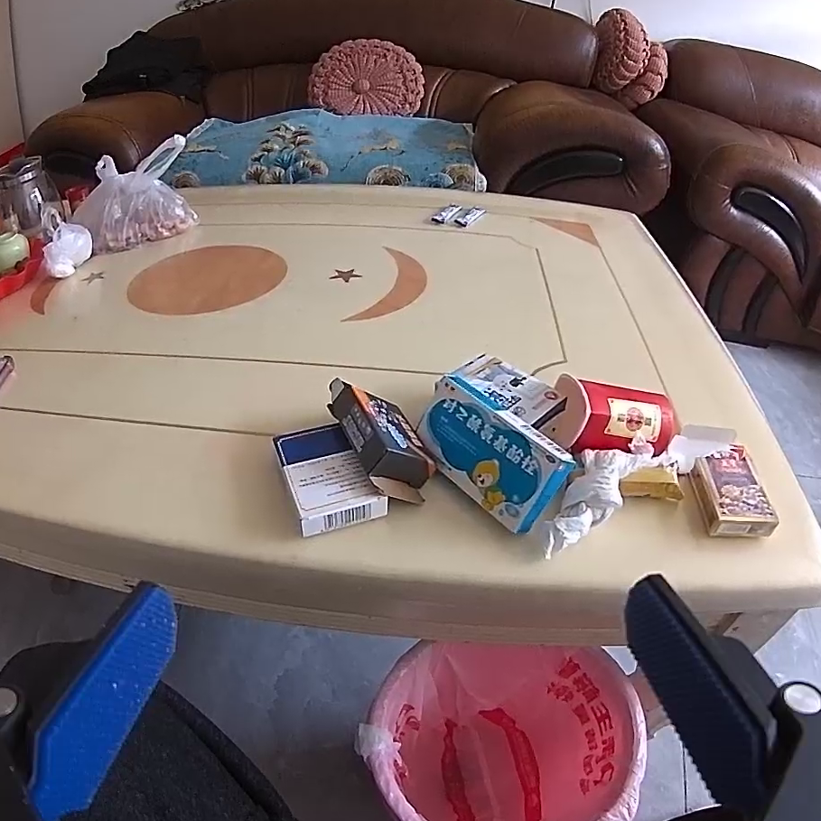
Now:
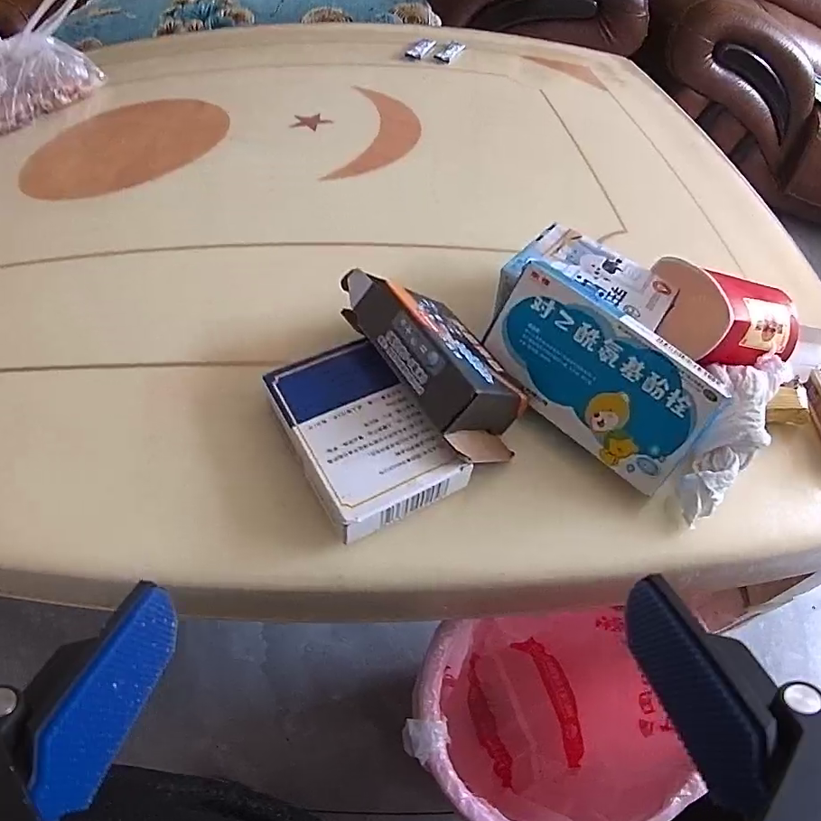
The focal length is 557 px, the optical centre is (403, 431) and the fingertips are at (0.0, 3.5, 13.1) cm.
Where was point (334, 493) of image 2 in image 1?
[298, 503]
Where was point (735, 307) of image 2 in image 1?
[595, 404]
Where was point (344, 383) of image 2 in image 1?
[321, 446]
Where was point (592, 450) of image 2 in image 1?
[478, 500]
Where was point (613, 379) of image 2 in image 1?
[489, 451]
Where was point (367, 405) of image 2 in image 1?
[330, 459]
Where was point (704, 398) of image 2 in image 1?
[546, 461]
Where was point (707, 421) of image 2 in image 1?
[549, 477]
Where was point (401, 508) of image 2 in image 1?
[338, 517]
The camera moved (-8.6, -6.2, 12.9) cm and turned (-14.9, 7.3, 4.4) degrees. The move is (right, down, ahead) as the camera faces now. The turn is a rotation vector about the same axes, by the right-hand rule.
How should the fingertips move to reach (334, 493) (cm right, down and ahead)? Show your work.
Match in image 1: (298, 503)
Lens distortion: small
With the camera's turn undone = (298, 503) rotated by (14.9, -7.3, -4.4) degrees = (223, 368)
Shift in y = 368 - 493 = -125 px
Pixels from centre = 368 - 431 = -63 px
Depth = (focal length * move down - pixels from centre * move ahead) / shift = (557 * (-6.2) - (-63) * 12.9) / (-125) = (-3453.4 - (-812.7)) / (-125) = -2640.7 / (-125) = 21.1 cm
Right of the camera = (x - centre x) * depth / focal length = (334 - 403) * 21.1 / 557 = -2.6 cm
Down from the camera = (y - centre y) * depth / focal length = (493 - 431) * 21.1 / 557 = 2.3 cm
From the fingertips = (right, down, depth) - fingertips = (-2.6, 2.3, 21.1) - (0.0, 3.5, 13.1) = (-2.6, -1.2, 8.0) cm
Would closing now pinch that exact spot? no
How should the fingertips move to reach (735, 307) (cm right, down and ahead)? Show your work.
Match in image 1: (595, 404)
Lens distortion: too large to triangulate
Depth by eye ~ 24.1 cm
Right of the camera ~ 16.8 cm
Down from the camera ~ -6.3 cm
From the fingertips = (right, down, depth) - fingertips = (16.8, -6.3, 24.1) - (0.0, 3.5, 13.1) = (16.8, -9.8, 11.0) cm
Would closing now pinch that exact spot? no
